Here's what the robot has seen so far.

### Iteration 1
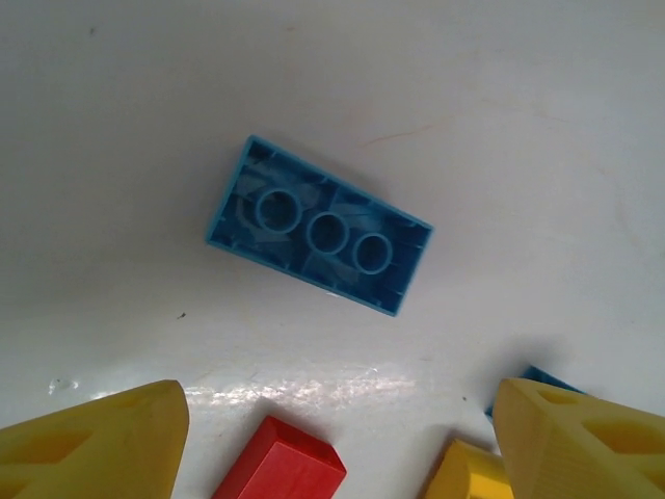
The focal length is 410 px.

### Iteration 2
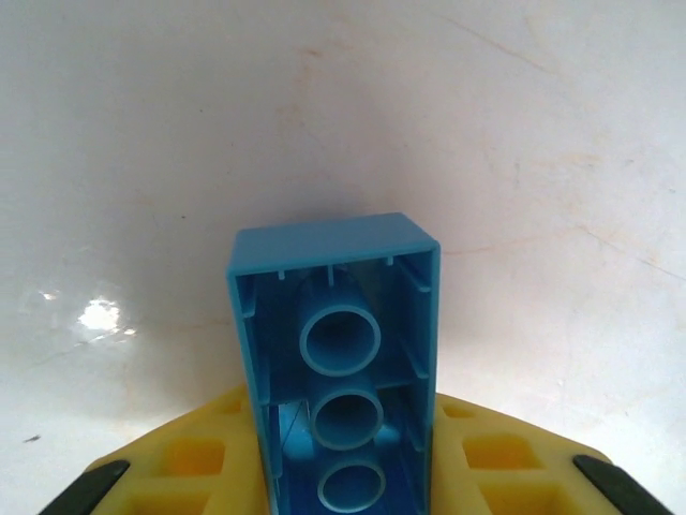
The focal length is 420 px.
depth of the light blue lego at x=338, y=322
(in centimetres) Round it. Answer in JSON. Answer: {"answer_cm": 8}
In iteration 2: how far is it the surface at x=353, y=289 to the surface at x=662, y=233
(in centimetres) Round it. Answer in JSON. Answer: {"answer_cm": 10}
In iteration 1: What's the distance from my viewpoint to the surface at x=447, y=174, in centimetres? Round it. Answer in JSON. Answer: {"answer_cm": 16}
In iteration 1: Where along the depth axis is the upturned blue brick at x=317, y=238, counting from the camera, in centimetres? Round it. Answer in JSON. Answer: {"answer_cm": 13}
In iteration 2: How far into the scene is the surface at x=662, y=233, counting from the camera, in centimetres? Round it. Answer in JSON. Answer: {"answer_cm": 11}
